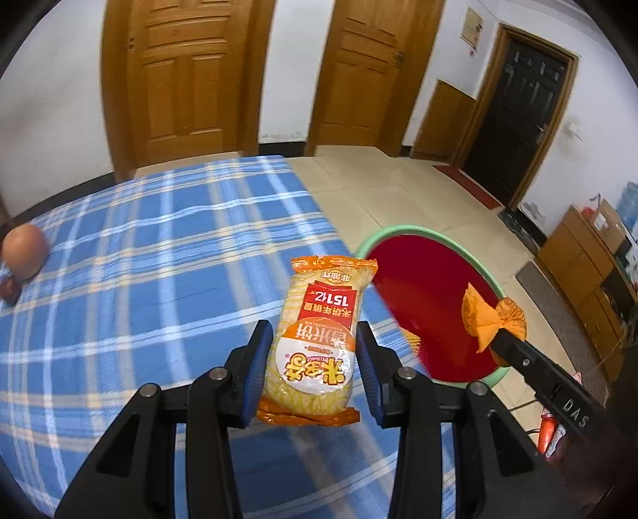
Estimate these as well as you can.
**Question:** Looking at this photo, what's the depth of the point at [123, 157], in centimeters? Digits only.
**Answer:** 108.6

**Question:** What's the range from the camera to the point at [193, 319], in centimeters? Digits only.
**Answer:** 17.7

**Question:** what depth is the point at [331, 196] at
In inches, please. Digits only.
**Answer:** 54.4

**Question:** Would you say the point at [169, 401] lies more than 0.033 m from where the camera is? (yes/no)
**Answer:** yes

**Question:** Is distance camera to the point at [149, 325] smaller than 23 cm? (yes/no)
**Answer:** yes

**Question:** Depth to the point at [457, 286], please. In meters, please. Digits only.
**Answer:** 0.356

